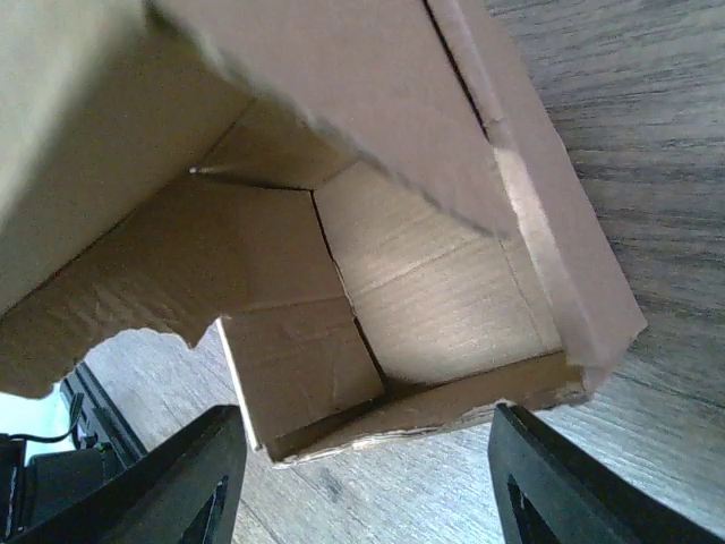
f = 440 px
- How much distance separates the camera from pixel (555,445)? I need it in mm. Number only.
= 73
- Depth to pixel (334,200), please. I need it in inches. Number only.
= 6.9
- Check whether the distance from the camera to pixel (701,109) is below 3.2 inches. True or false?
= False.
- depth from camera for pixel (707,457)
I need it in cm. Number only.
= 11.1
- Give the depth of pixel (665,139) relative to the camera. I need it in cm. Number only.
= 12.8
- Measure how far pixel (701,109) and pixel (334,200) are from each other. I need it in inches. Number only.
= 4.7
